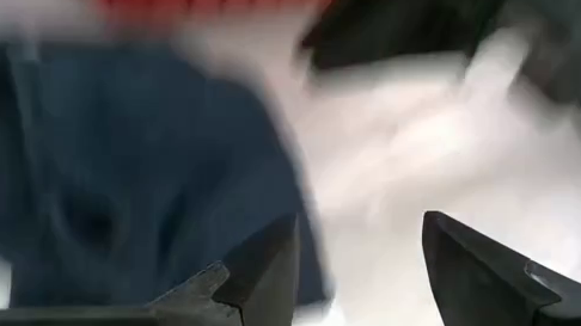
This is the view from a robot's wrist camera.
Length of the straight line joining point column 54, row 131 and point column 554, row 205? Give it in centimeters.
53.8 cm.
From where this photo was taken, how far away is point column 448, row 84? Give it in centimeters.
50.9 cm.
Work out how far point column 573, row 217 is from the camera's viewpoint. Give it in centimeters.
47.6 cm.
Could you estimate how far point column 54, row 131 is from the camera? Give it in centimeters.
22.0 cm.
Distance from camera to point column 393, row 80: does it exceed 30 cm?
Yes.
Give the depth of point column 450, row 271 relative to the camera. Give it in centimeters.
8.4 cm.
What's the camera's distance to point column 554, row 205? Give it in centimeters.
47.2 cm.
